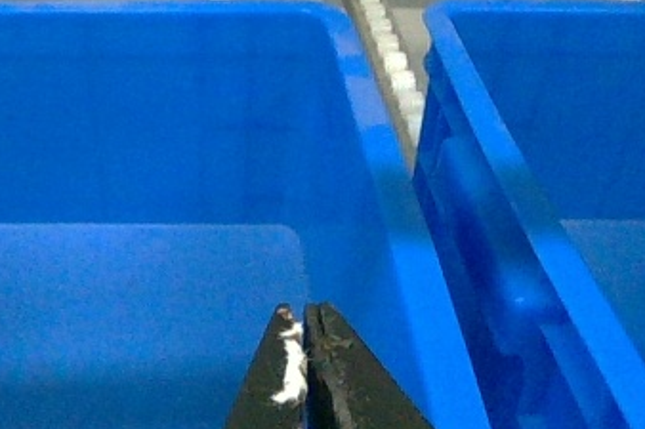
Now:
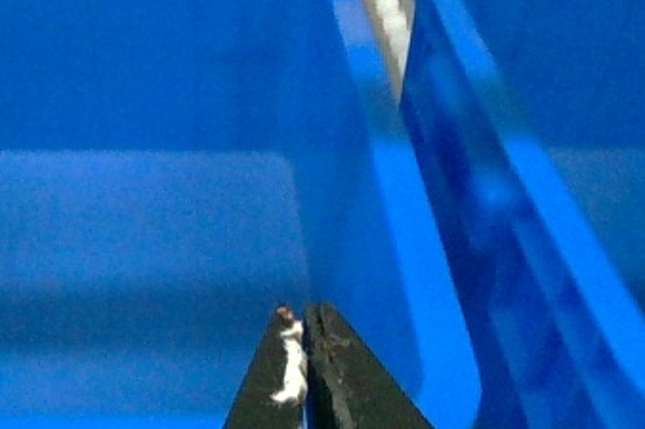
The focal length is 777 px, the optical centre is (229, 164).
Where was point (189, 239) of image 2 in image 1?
[194, 319]
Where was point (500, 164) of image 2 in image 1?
[527, 263]
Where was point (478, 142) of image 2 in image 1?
[503, 237]
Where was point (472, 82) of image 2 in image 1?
[493, 169]
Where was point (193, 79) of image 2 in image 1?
[198, 150]
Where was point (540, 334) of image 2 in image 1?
out of view
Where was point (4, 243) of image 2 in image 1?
out of view
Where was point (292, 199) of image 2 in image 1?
[301, 275]
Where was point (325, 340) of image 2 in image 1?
on the gripper
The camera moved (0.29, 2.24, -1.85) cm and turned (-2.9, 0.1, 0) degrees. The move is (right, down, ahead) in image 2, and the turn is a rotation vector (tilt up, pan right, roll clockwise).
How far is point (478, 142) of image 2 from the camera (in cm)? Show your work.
In image 1: (503, 237)
Lens distortion: small
Corrected for the turn = (503, 237) rotated by (2.9, -0.1, 0) degrees = (501, 197)
Parallax in y = 197 - 142 = 55 px
Pixels from centre = 197 - 164 = 33 px
Depth = (focal length * move down - pixels from centre * move ahead) / parallax = (777 * 2.24 - 33 * (-1.85)) / 55 = (1740.48 - (-61.05)) / 55 = 1801.53 / 55 = 32.8 cm
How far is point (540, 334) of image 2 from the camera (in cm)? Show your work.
In image 1: out of view, so can't triangulate
Depth by eye: about 27.4 cm
